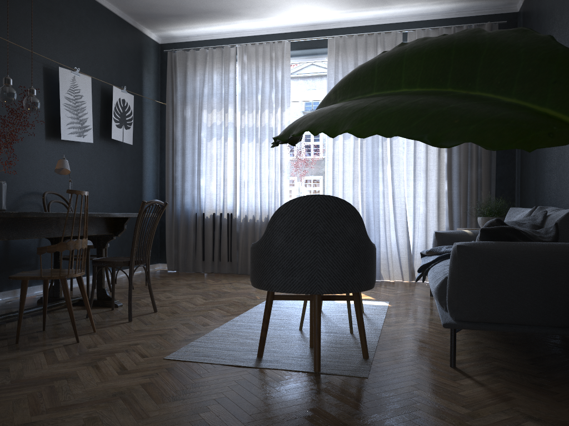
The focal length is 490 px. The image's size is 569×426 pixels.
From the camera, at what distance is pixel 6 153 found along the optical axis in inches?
145

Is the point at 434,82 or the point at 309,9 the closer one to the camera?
the point at 434,82

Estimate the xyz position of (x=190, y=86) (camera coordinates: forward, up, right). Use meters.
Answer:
(6.11, 1.67, -1.16)

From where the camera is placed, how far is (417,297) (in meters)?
4.38

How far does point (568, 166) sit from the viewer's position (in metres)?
3.55

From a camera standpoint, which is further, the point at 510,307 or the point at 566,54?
the point at 510,307

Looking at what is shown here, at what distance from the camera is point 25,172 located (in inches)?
167

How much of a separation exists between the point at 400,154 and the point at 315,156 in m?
1.12

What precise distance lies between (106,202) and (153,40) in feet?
7.58

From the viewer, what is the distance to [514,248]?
223cm

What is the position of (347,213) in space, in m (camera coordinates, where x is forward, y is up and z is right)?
(2.23, 0.03, 0.29)

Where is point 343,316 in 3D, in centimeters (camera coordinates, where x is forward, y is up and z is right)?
(349, -68, 42)

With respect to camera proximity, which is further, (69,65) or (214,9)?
(214,9)

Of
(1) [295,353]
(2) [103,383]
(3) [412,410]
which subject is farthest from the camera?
(1) [295,353]

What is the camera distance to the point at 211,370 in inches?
88.8

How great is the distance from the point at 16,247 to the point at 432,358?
3457 millimetres

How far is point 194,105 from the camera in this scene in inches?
241

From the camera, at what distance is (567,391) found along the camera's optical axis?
6.62ft

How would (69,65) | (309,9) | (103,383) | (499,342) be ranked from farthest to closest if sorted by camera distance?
1. (309,9)
2. (69,65)
3. (499,342)
4. (103,383)

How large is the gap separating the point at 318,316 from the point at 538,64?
2091 mm

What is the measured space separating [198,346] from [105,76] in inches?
148

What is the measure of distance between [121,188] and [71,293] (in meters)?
1.56

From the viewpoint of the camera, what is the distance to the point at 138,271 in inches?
234
